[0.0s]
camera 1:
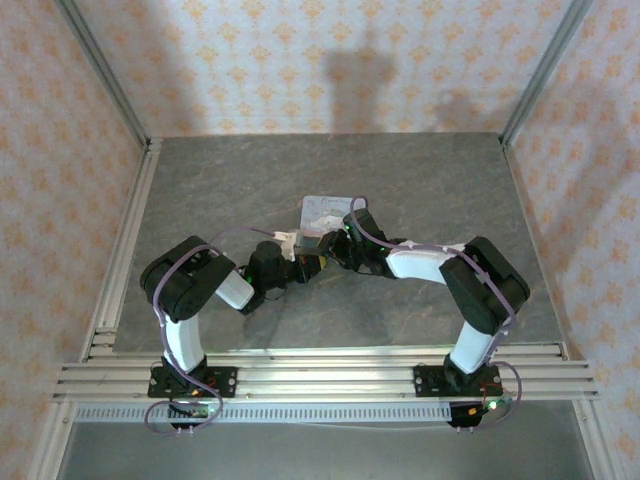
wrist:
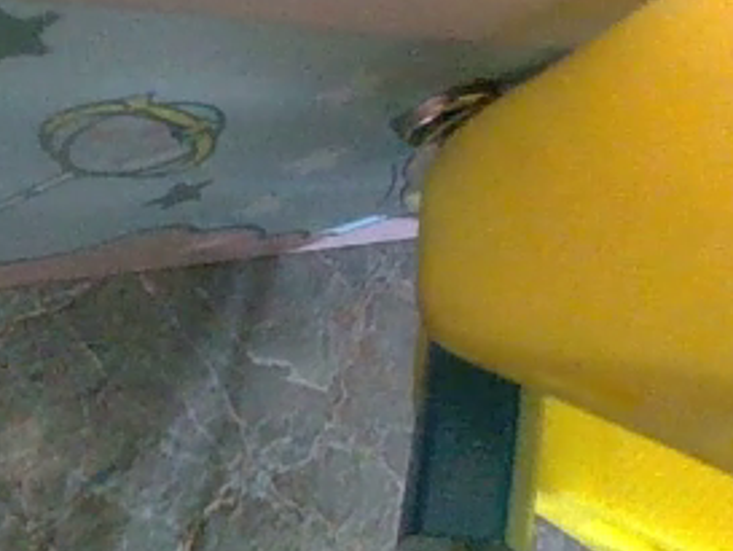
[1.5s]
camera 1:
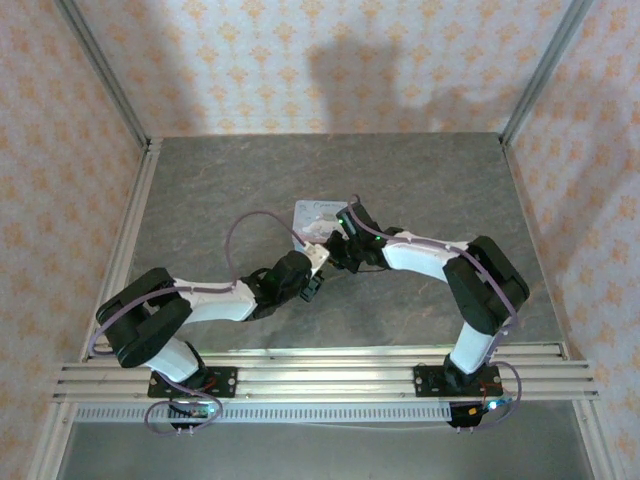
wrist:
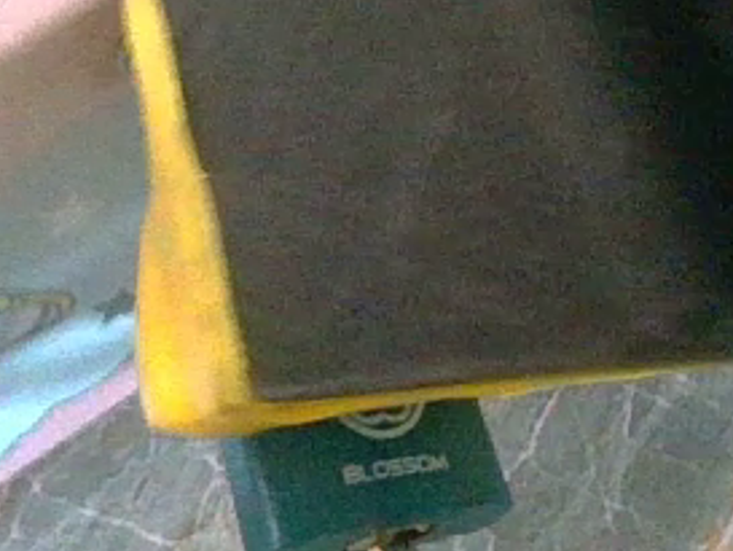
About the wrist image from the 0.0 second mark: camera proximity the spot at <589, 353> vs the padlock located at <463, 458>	the spot at <589, 353>
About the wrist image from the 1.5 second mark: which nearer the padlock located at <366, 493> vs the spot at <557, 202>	the spot at <557, 202>
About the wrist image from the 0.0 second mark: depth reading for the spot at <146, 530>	11.5 cm
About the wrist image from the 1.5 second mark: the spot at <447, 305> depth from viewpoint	5.1 cm
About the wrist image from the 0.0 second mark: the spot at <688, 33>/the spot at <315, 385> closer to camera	the spot at <688, 33>
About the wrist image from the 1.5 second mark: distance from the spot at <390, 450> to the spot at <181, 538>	7.0 cm
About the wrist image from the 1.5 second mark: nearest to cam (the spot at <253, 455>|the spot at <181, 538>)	the spot at <253, 455>
